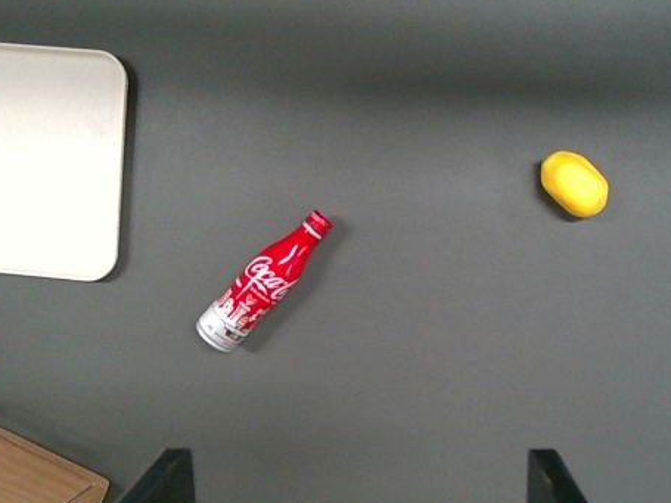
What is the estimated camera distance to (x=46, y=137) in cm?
70.6

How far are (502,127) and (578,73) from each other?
106 millimetres

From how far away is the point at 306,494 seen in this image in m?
0.686

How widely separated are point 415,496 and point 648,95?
21.32 inches

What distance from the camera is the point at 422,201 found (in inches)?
25.71

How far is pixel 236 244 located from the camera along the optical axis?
0.684 m

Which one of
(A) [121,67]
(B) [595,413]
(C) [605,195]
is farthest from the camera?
(A) [121,67]

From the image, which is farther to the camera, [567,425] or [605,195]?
[567,425]

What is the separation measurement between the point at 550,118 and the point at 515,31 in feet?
0.349

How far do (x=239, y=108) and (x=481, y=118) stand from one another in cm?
28.0

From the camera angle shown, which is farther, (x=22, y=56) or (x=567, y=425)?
(x=22, y=56)

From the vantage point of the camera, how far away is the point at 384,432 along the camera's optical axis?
2.198 ft

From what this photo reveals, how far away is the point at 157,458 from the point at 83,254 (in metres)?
0.262

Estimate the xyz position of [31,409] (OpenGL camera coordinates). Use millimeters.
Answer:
(-371, -194, -727)

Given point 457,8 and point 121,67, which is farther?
point 121,67

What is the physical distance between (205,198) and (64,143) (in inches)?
7.11

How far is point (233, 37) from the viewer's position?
26.49 inches

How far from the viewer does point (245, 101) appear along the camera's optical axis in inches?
26.57

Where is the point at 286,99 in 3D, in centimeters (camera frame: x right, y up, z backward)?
(-5.5, 17.5, -66.9)

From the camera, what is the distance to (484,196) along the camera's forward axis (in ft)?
2.112

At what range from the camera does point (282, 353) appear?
682mm

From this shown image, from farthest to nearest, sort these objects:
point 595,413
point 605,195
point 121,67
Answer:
point 121,67 > point 595,413 > point 605,195

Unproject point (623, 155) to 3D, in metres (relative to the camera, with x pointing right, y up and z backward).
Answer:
(0.328, 0.110, -0.621)
